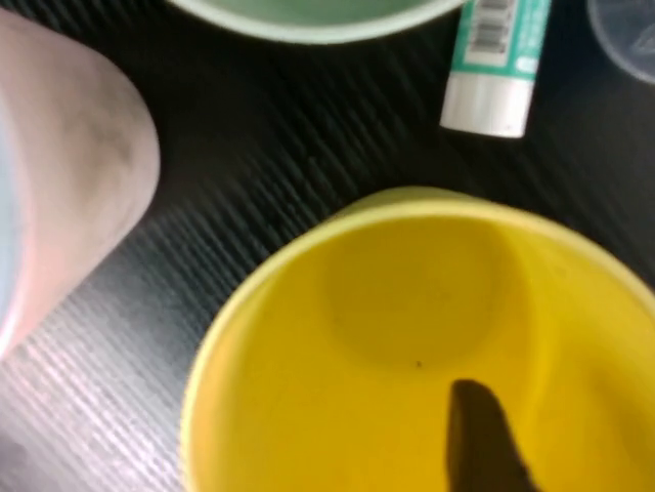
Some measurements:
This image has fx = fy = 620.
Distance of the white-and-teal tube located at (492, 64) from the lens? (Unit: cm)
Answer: About 15.6 cm
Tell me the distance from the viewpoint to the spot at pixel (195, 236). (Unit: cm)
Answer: About 18.4 cm
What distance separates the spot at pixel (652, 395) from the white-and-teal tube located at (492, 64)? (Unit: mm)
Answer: About 87 mm
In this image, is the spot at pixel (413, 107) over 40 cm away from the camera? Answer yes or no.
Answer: No
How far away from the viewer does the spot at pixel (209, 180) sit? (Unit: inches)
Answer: About 7.0 in
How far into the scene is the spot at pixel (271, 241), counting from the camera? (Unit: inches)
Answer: About 7.1 in
